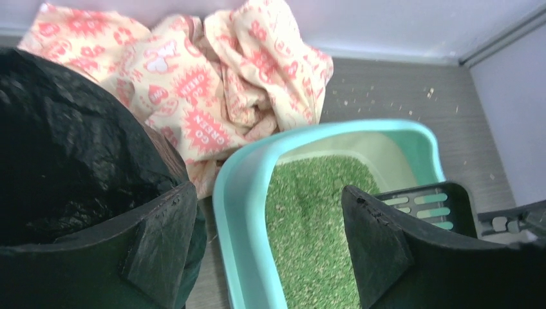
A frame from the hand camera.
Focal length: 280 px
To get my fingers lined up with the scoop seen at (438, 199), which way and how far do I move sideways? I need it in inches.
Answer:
7.2 inches to the right
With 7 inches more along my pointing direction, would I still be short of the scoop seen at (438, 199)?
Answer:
no
